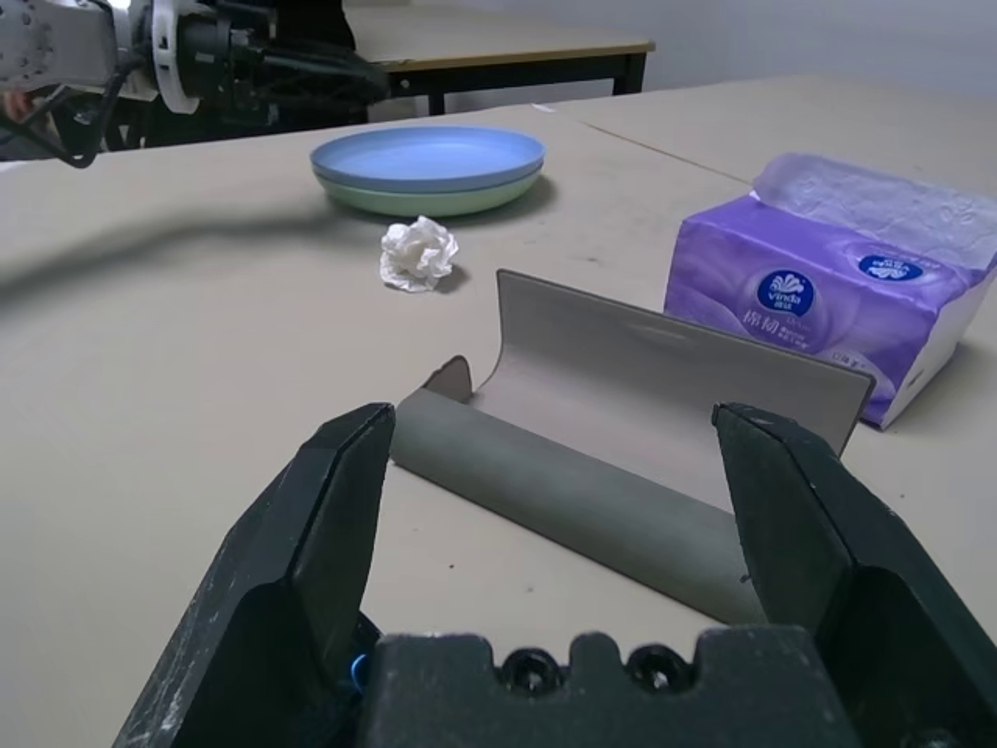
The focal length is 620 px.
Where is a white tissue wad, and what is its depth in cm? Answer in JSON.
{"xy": [416, 253], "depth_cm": 35.9}
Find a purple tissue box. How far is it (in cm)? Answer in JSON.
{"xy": [798, 265], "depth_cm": 26.9}
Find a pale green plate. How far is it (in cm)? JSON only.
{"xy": [390, 203], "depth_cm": 44.2}
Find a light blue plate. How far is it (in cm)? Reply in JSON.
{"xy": [399, 159], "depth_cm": 55.5}
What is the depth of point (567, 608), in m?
0.194
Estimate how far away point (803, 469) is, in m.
0.093
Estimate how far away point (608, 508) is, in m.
0.197
